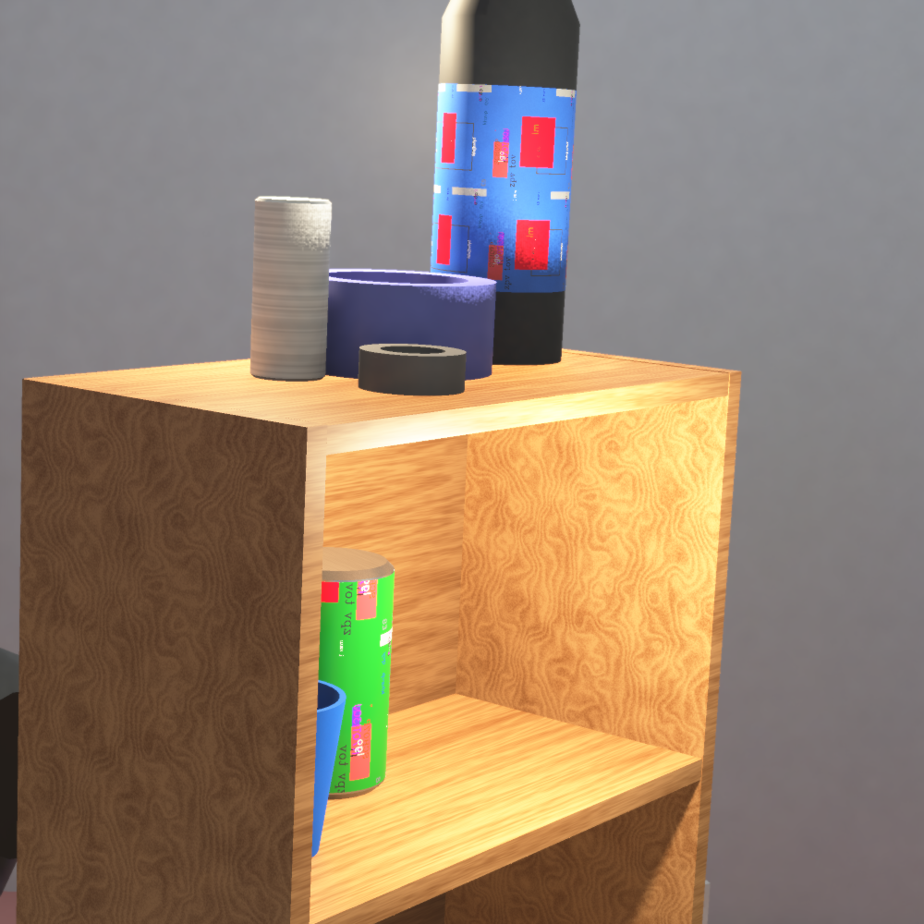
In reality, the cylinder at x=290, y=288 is 3.7 centimetres wide.
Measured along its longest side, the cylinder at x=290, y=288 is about 8.9 centimetres.
